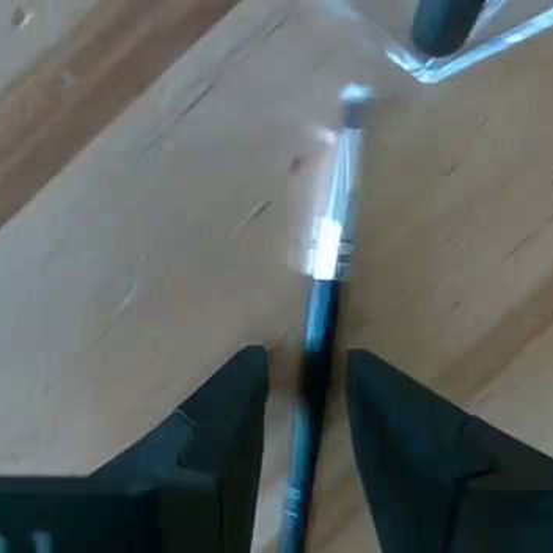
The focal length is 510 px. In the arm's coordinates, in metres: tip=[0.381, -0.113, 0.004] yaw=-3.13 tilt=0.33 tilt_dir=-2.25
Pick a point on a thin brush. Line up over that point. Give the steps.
Thin brush: pixel (313, 340)
Spot straight below the gripper: (313, 377)
Offset right in the picture ≈ -0.003 m
Offset up in the picture ≈ 0.010 m
Picture right, in the arm's axes = (cos(yaw), sin(yaw)) = (cos(-3.13), sin(-3.13)) = (-1.000, -0.012)
Picture up, in the arm's axes = (-sin(yaw), cos(yaw)) = (0.012, -1.000)
Move = offset right * picture right + offset up * picture up = -0.003 * (-1.000, -0.012) + 0.010 * (0.012, -1.000) = (0.003, -0.010) m
Goal = tip + move = (0.381, -0.113) + (0.003, -0.010) = (0.384, -0.123) m
Distance to move = sqrt(0.003^2 + (-0.010)^2) = 0.010 m
Lined up before moving (within 0.02 m)? 0.010 < 0.02, so yes
